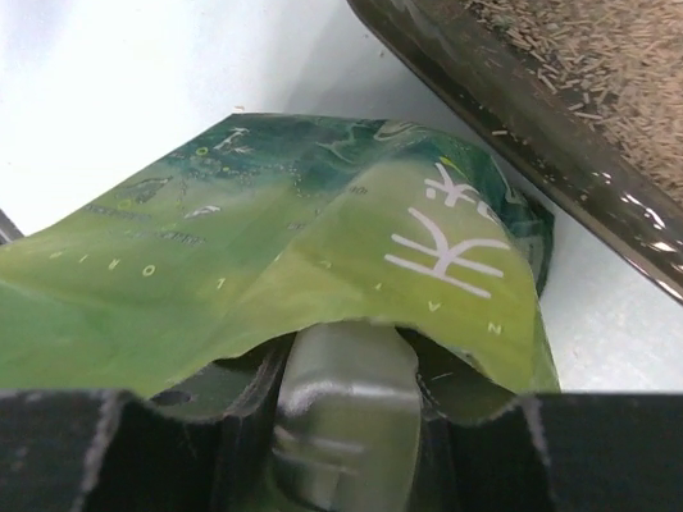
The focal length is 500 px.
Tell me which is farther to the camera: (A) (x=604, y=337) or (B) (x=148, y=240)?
(A) (x=604, y=337)

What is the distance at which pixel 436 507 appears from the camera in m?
0.062

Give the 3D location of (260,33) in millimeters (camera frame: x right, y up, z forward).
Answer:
(-56, 155, 346)

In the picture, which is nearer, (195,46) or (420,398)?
(420,398)

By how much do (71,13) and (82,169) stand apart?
0.429 feet

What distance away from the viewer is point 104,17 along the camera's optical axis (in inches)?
15.81

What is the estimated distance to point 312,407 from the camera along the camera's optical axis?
8.1 centimetres

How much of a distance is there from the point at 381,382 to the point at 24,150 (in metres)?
0.497

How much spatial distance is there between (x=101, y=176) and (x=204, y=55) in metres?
0.143

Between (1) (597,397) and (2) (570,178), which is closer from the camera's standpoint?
(1) (597,397)

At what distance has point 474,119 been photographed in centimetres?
23.7

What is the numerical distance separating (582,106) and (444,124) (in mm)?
77

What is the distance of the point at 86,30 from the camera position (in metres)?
0.411

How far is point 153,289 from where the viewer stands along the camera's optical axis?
0.462ft

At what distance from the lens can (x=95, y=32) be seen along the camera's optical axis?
40.8 cm

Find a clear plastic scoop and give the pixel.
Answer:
[345,429]

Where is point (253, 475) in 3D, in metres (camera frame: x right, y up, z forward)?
(-0.012, -0.030, 0.068)

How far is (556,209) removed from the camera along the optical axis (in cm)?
28.4
